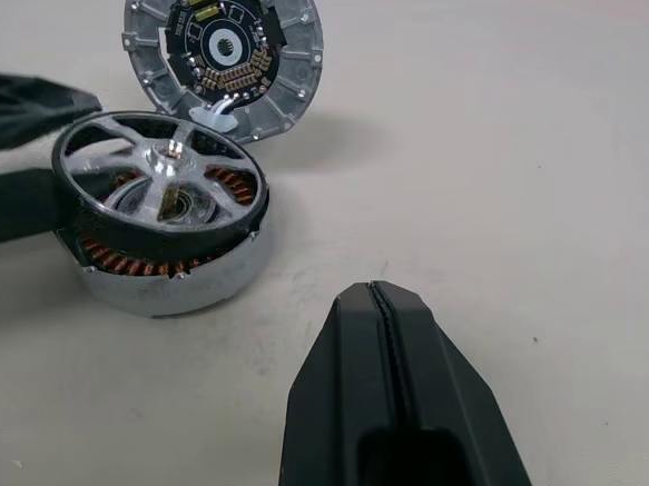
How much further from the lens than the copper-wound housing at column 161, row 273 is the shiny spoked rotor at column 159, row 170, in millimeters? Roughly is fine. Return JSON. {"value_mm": 29}
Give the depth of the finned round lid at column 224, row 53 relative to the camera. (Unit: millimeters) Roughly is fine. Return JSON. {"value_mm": 212}
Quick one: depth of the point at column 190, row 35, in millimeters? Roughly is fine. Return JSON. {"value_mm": 209}
